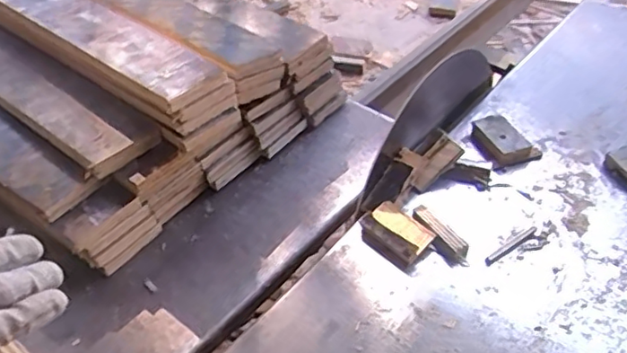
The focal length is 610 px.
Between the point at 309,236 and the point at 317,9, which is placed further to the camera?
the point at 317,9

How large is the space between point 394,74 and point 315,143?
27.8cm

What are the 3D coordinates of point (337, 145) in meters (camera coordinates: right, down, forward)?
(0.026, -0.032, 0.645)

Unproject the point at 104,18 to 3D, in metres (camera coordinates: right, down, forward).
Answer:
(-0.196, -0.149, 0.605)

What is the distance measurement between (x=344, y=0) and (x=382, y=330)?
0.69 meters

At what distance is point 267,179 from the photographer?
61.0 centimetres

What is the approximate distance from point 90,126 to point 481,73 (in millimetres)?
410

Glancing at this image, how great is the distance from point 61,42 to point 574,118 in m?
0.53

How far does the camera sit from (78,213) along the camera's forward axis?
1.670 feet

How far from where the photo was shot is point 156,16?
63.6 cm

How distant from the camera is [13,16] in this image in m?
0.63

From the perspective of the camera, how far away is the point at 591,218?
1.829 ft

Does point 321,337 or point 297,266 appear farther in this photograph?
point 297,266

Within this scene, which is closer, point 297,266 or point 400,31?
point 297,266

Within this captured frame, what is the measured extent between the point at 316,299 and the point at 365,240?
7.4cm

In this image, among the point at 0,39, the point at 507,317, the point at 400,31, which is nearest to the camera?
the point at 507,317

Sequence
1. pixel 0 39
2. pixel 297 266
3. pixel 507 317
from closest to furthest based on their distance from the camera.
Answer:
pixel 507 317, pixel 297 266, pixel 0 39

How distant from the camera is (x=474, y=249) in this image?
0.53 metres

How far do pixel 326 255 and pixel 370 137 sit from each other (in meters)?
0.16

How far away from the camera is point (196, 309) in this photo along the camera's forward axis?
50.2 centimetres

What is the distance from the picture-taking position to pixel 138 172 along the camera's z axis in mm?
518

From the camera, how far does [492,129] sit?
63.3 cm

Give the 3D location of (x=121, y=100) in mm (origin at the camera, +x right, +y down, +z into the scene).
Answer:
(-168, -67, 564)
